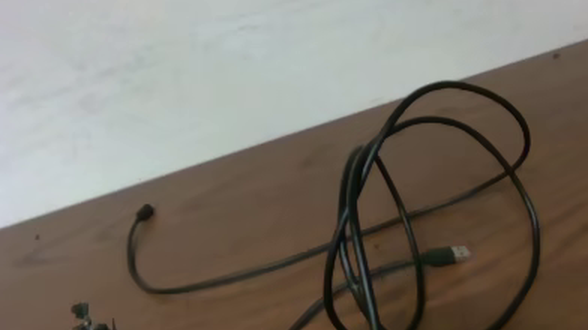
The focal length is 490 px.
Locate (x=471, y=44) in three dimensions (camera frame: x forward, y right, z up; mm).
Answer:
(585, 220, 150)

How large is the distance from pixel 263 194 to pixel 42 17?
30.2cm

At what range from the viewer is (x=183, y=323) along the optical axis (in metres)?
0.378

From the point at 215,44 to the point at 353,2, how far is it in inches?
6.47

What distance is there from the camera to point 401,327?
301 mm

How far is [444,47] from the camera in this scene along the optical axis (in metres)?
0.586

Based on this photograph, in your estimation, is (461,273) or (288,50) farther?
(288,50)

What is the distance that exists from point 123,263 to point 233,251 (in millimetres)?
120

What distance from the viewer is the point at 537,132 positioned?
436 millimetres

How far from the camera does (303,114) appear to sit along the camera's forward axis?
2.028ft

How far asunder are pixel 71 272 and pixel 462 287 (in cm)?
38.3

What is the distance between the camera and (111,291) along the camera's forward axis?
0.450 m

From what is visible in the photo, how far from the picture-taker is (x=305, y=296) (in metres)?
0.357

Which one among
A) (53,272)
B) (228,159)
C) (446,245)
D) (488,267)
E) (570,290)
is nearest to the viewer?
(570,290)

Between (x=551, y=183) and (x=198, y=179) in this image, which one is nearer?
(x=551, y=183)

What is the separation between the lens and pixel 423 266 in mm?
340

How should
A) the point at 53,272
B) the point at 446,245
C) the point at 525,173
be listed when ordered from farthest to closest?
the point at 53,272 → the point at 525,173 → the point at 446,245

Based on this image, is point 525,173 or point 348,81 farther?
point 348,81

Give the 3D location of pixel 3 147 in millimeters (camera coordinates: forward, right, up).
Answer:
(620, -341, 20)

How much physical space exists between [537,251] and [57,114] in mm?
540

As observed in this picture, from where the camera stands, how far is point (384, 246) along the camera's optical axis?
0.372 m

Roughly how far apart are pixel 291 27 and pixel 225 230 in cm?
24.7

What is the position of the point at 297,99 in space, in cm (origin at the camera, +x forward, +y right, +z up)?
(60.8, 0.7, 8.0)
